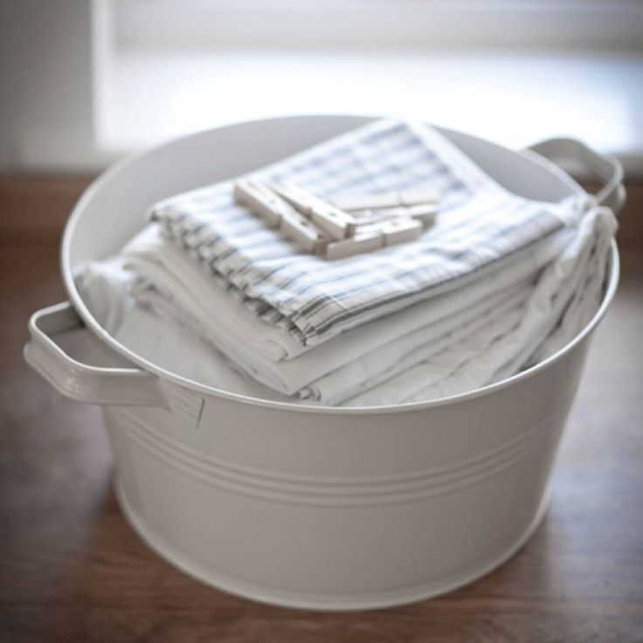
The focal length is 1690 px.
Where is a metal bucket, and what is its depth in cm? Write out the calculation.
Pixel: (309, 457)
Endpoints: (65, 282), (528, 535)
Size in pixels = sqrt((528 - 65)**2 + (535 - 282)**2) = 528 px
True size ~ 36.3 cm
Depth = focal length * true size / size in pixels = 1690 * 36.3 / 528 = 116.2 cm
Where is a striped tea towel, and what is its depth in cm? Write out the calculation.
Pixel: (372, 273)
Endpoints: (180, 245), (578, 203)
Size in pixels = sqrt((578 - 180)**2 + (245 - 203)**2) = 400 px
True size ~ 28.4 cm
Depth = focal length * true size / size in pixels = 1690 * 28.4 / 400 = 120.0 cm
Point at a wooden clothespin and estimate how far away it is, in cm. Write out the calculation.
Pixel: (387, 199)
Endpoints: (334, 203), (439, 195)
Size in pixels = sqrt((439 - 334)**2 + (203 - 195)**2) = 105 px
True size ~ 7.7 cm
Depth = focal length * true size / size in pixels = 1690 * 7.7 / 105 = 123.9 cm
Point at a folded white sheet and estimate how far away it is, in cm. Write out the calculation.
Pixel: (333, 356)
Endpoints: (137, 296), (525, 293)
Size in pixels = sqrt((525 - 137)**2 + (296 - 293)**2) = 388 px
True size ~ 26.7 cm
Depth = focal length * true size / size in pixels = 1690 * 26.7 / 388 = 116.3 cm
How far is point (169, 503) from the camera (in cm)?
120.7
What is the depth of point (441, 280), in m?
1.16
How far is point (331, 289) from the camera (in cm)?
112.3
